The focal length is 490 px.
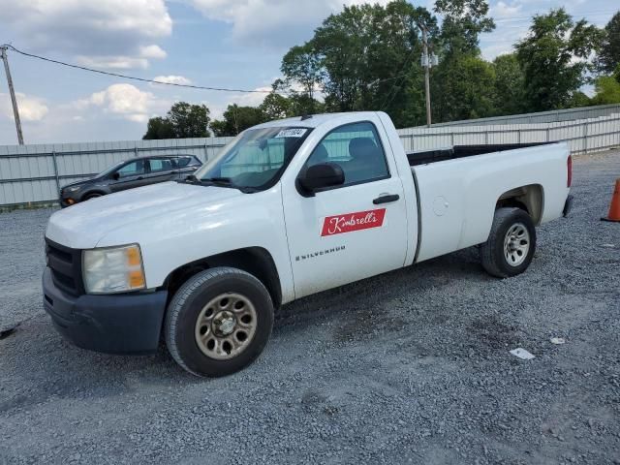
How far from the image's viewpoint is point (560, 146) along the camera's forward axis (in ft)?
19.3

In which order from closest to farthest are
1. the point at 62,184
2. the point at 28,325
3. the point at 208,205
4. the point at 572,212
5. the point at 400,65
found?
the point at 208,205 < the point at 28,325 < the point at 572,212 < the point at 62,184 < the point at 400,65

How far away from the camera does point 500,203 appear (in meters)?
5.71

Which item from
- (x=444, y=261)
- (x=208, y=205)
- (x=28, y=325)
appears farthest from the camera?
(x=444, y=261)

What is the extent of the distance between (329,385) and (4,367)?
2.74 meters

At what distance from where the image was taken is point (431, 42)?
60.2 m

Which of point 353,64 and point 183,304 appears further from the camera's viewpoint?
point 353,64

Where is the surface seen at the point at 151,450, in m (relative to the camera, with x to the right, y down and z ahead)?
(-0.92, 1.27, 2.83)

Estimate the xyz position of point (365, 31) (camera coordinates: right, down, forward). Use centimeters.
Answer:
(775, -2798, 6794)

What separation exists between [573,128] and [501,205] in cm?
2103

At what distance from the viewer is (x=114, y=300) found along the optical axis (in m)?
3.20

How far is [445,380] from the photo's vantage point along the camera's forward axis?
343 centimetres

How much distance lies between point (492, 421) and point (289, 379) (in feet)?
4.62

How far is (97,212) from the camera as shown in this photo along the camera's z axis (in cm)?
373

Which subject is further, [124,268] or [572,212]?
[572,212]

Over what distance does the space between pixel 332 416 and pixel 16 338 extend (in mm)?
3343

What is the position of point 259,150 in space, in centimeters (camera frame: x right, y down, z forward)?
(-46, -73, 438)

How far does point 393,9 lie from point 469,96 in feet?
60.8

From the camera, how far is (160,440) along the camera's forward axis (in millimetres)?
2928

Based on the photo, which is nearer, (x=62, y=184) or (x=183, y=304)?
(x=183, y=304)

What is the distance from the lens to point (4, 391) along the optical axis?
3629 mm

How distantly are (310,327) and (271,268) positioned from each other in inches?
38.5

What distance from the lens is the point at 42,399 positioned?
349cm
